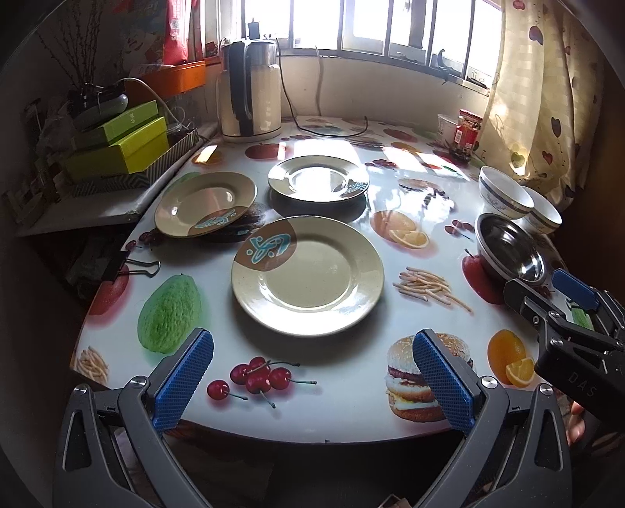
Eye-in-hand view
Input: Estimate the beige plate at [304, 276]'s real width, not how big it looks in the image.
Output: 14.5 cm.
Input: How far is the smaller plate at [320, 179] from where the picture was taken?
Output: 34.9 cm.
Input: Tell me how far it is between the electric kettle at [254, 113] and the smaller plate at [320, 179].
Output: 23.6 cm.
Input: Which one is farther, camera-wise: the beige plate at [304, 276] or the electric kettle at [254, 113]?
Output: The electric kettle.
